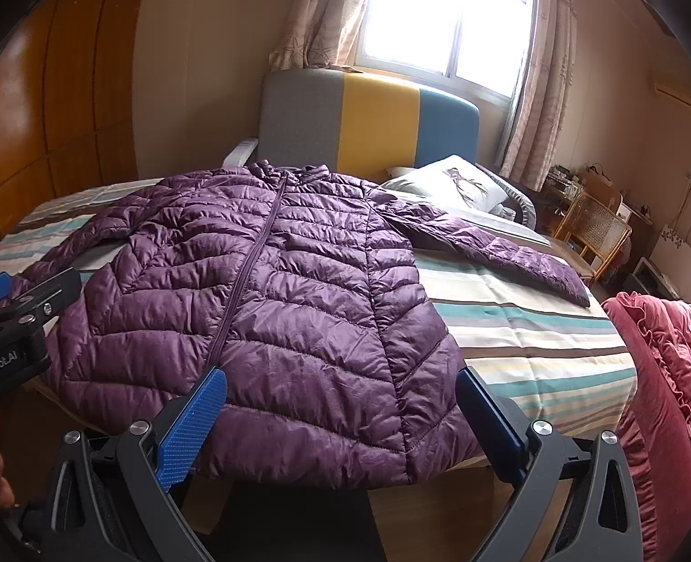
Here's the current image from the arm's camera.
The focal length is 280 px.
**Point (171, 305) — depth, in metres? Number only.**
0.220

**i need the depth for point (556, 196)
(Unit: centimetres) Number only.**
138.2

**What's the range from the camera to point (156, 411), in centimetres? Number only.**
15.0

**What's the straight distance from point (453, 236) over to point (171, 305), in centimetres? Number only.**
41.4

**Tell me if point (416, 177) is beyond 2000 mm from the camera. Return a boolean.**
False

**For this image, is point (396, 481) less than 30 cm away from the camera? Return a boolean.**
True

